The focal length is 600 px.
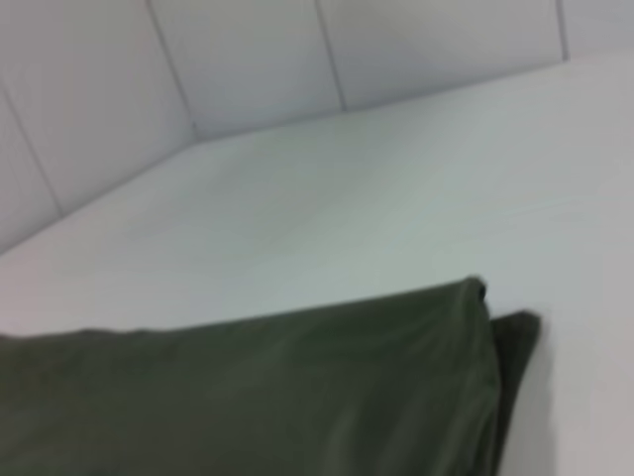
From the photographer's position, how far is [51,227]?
1.038 meters

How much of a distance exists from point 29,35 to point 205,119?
0.385 m

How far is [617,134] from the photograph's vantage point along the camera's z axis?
608mm

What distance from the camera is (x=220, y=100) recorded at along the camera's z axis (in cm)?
126.9

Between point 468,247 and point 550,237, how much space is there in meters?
0.061

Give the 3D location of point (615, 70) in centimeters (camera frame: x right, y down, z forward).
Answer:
(40.1, -23.3, 83.1)

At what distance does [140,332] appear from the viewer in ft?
1.705

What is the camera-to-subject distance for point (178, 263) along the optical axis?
25.88 inches

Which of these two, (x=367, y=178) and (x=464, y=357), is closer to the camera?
(x=464, y=357)

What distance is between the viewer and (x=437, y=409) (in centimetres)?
30.5

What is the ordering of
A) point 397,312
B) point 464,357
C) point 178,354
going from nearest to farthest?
point 464,357, point 397,312, point 178,354

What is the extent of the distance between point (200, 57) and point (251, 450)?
1062 mm

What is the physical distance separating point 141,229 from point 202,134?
0.547 meters

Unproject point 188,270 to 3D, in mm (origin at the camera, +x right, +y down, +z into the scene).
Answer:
(-140, 31, 628)

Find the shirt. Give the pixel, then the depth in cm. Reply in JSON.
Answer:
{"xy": [259, 398], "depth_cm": 36.6}

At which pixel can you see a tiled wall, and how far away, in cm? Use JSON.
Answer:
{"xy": [249, 59], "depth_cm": 118.9}

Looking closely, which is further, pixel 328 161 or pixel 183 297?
pixel 328 161

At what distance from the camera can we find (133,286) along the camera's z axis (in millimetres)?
634

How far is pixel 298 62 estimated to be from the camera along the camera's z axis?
3.748ft
